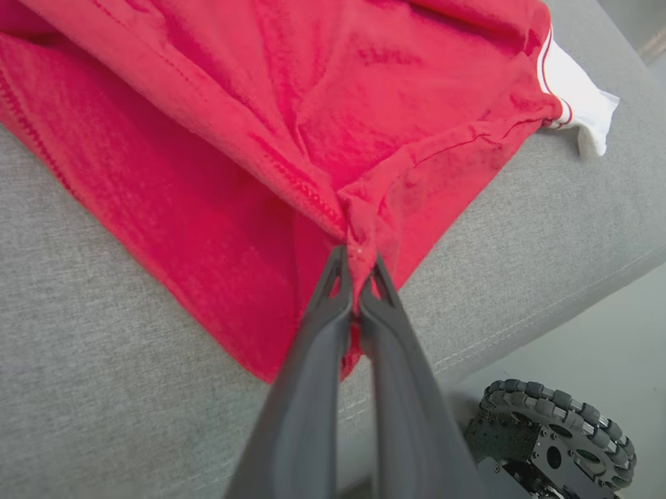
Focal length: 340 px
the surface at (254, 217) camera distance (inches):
6.1
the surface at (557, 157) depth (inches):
10.4
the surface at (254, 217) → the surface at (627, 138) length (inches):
15.9
